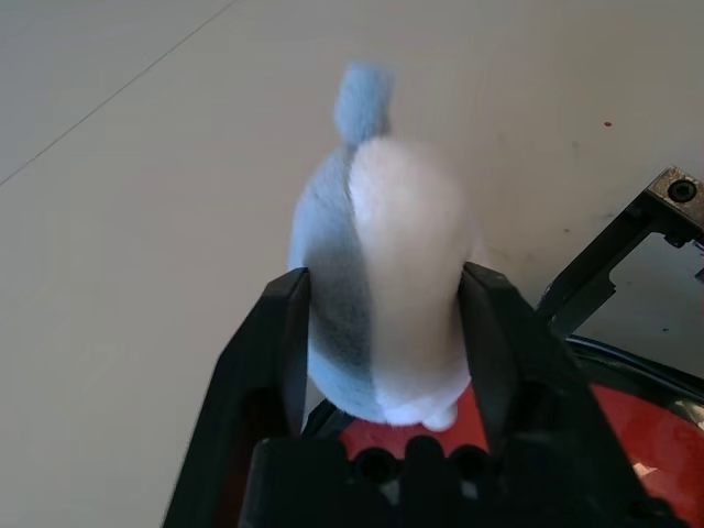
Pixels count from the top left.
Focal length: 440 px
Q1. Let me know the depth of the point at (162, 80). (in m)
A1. About 0.363 m

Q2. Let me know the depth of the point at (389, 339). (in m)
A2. About 0.111 m

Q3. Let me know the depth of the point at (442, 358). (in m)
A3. About 0.118 m

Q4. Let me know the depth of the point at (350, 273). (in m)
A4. About 0.110 m

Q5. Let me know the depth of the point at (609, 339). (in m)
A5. About 0.194 m

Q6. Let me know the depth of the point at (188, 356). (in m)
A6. About 0.207 m

